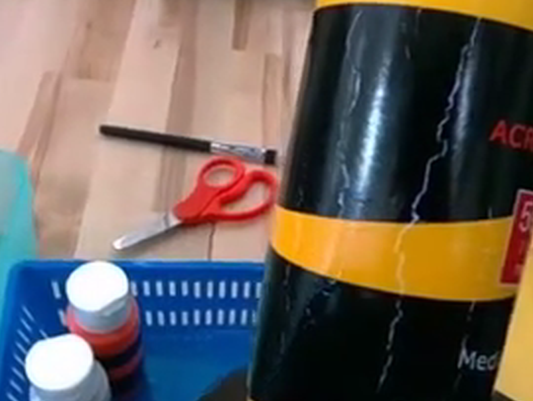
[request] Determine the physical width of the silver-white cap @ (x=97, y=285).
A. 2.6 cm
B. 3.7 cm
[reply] A. 2.6 cm
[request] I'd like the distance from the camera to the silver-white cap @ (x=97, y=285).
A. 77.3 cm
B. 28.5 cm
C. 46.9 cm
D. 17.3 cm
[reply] B. 28.5 cm
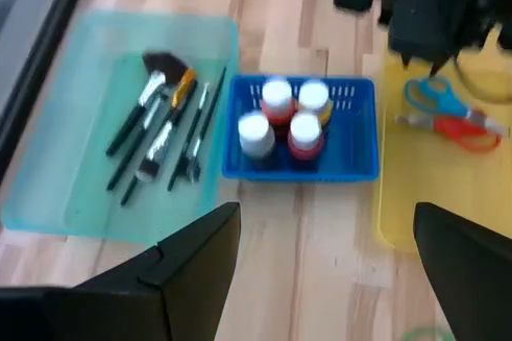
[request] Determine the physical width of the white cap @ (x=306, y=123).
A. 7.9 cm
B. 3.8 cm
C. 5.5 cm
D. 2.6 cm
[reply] D. 2.6 cm
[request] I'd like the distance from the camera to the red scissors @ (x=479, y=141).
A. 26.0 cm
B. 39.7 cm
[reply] B. 39.7 cm
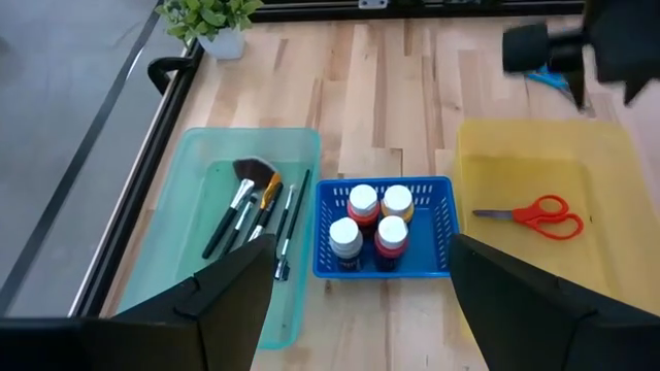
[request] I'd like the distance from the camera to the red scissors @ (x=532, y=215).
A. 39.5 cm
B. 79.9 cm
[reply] A. 39.5 cm
